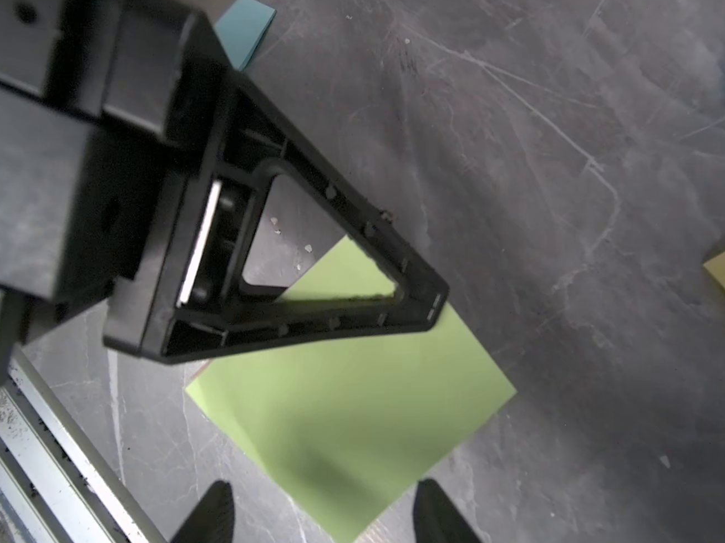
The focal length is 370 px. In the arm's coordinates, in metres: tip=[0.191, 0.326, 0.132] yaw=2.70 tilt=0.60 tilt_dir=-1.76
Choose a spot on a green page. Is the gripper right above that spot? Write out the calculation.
Green page: at (345, 414)
Where the gripper would land: (324, 469)
Offset right in the image ≈ 0.007 m
Offset up in the image ≈ 0.016 m
Image right, in the arm's axes = (cos(yaw), sin(yaw)) = (cos(2.70), sin(2.70)) = (-0.904, 0.427)
Image up, in the arm's axes = (-sin(yaw), cos(yaw)) = (-0.427, -0.904)
Move = offset right × image right + offset up × image up = 0.007 × (-0.904, 0.427) + 0.016 × (-0.427, -0.904) = (-0.013, -0.011) m
Goal = tip + move = (0.191, 0.326) + (-0.013, -0.011) = (0.178, 0.315) m
Length of the move = √((-0.013)² + (-0.011)²) = 0.017 m
Lined up (within 0.02 m)? 0.017 < 0.02, so yes
